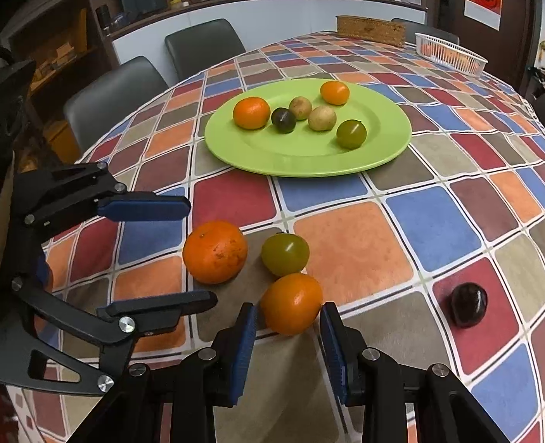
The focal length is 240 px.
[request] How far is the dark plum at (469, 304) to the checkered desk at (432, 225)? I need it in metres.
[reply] 0.072
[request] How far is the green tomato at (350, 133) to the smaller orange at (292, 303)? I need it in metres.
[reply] 0.155
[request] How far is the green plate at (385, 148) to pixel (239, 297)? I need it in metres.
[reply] 0.168
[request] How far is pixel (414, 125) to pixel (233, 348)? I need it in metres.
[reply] 0.297
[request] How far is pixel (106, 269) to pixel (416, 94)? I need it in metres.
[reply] 0.476
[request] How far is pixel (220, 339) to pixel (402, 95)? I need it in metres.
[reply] 0.394
